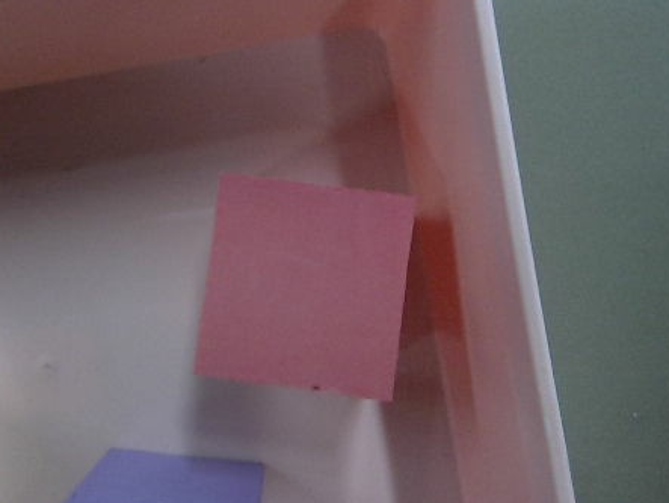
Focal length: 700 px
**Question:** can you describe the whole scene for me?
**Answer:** a pinkish-red square block sits inside a pale bin, near one of its walls. part of a purple object pokes in at the bottom edge, and there's a patch of orange-red against the bin wall behind the block. outside the bin on the right is a plain grey-green surface.

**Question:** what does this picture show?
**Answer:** it's a close look into a light-coloured bin holding a pinkish-red square block and a partly visible purple object.

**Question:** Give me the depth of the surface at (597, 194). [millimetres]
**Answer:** 278

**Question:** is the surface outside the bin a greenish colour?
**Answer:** yes, it's grey-green

